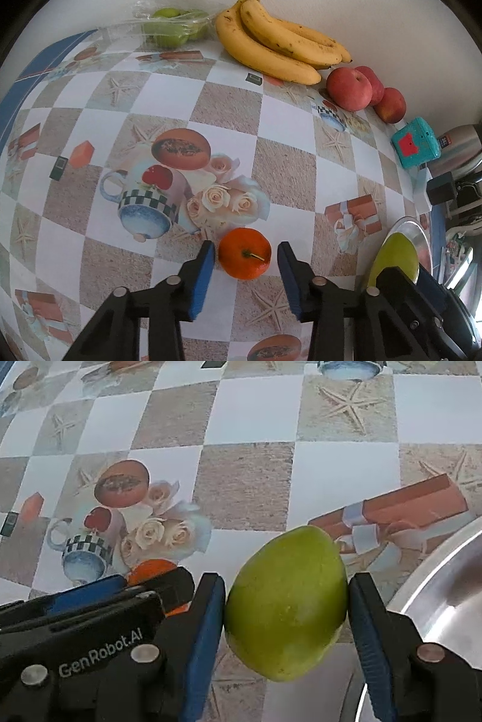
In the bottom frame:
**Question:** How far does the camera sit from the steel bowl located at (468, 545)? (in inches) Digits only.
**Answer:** 6.2

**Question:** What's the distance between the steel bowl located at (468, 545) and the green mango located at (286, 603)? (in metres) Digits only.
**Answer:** 0.100

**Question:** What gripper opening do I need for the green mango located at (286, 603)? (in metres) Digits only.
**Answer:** 0.038

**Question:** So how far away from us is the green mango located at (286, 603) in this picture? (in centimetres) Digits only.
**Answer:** 10.7

